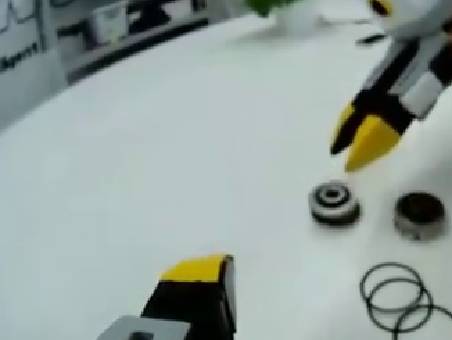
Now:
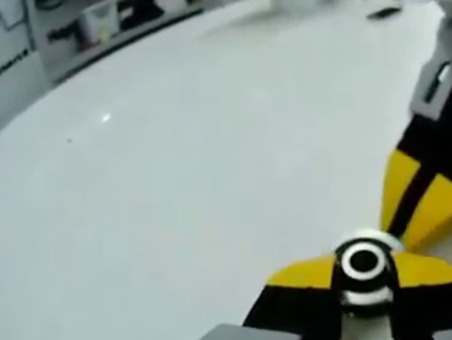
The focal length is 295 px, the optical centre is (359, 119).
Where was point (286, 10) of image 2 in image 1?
[288, 31]
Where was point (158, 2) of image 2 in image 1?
[165, 8]
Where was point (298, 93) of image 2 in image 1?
[297, 103]
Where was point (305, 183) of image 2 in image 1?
[299, 160]
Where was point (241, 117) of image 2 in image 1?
[255, 118]
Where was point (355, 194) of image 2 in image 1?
[330, 167]
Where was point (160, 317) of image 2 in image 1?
[201, 234]
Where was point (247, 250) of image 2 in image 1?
[261, 195]
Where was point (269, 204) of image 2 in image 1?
[276, 171]
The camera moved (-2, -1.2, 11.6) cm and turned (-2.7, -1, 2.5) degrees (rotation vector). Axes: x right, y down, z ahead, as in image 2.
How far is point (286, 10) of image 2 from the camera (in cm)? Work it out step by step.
Match in image 1: (288, 31)
Lens distortion: too large to triangulate
Depth ≈ 73.6 cm
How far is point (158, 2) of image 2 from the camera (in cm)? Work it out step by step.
Match in image 1: (165, 8)
Lens distortion: too large to triangulate
Depth ≈ 185.3 cm
